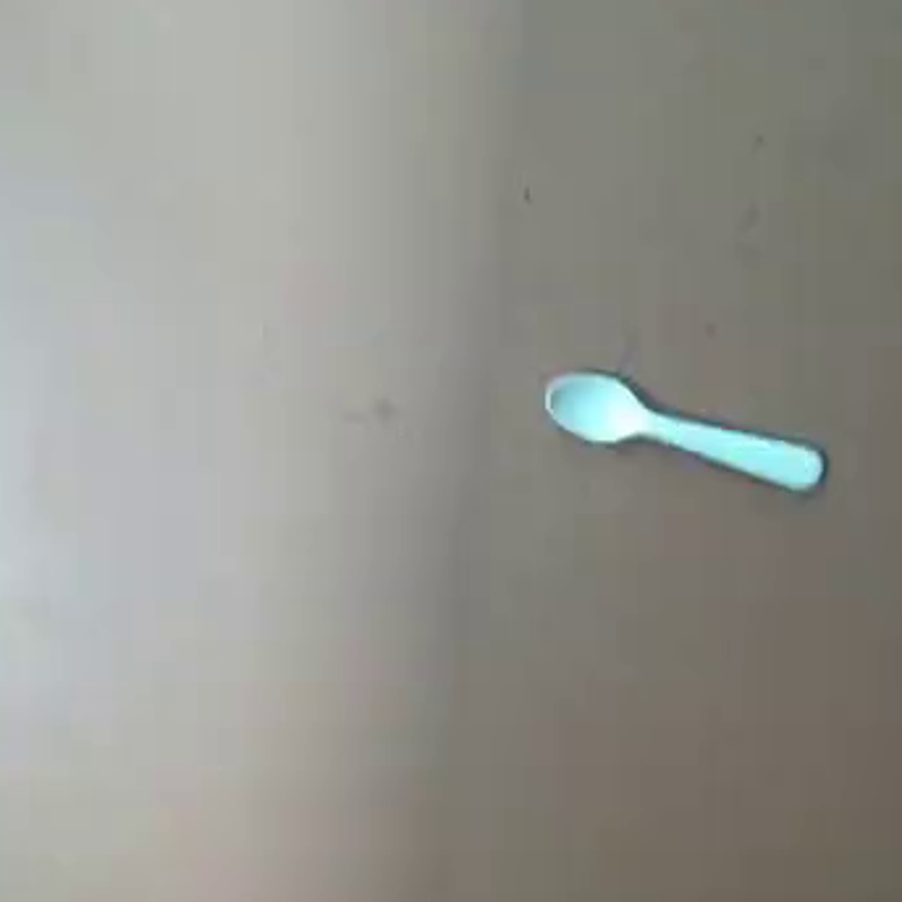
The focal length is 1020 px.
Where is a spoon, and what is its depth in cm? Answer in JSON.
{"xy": [599, 407], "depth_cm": 55.4}
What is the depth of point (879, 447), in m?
0.558
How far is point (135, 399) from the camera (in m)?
0.556
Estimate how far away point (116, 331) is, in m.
0.547
